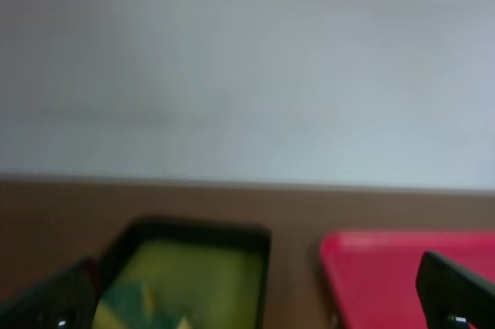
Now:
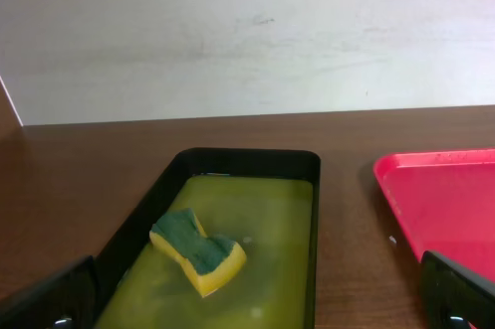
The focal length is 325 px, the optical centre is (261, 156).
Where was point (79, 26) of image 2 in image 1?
[46, 81]
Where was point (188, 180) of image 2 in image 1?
[140, 245]
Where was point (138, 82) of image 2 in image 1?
[99, 140]
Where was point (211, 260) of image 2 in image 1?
out of view
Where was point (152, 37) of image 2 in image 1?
[120, 100]
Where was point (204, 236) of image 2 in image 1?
[152, 310]
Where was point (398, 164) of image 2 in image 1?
[343, 242]
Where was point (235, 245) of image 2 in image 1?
[182, 321]
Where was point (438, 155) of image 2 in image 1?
[377, 235]
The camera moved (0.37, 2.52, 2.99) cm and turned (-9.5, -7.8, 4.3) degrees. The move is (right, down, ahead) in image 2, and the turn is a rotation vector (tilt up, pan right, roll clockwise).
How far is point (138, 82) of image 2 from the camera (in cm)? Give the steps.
Match in image 1: (99, 140)
Lens distortion: small
With the camera's turn undone = (99, 140) rotated by (9.5, 7.8, -4.3) degrees = (146, 98)
Disparity in y = 98 − 82 = 16 px
Pixels from centre = 98 − 156 = -58 px
Depth = (focal length × move down − pixels from centre × move ahead) / disparity = (325 × 2.52 − (-58) × 2.99) / 16 = (819 − (-173.42)) / 16 = 992.42 / 16 = 62.0 cm
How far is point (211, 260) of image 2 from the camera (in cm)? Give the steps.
Match in image 1: out of view, so can't triangulate
Depth by eye ≈ 28.1 cm
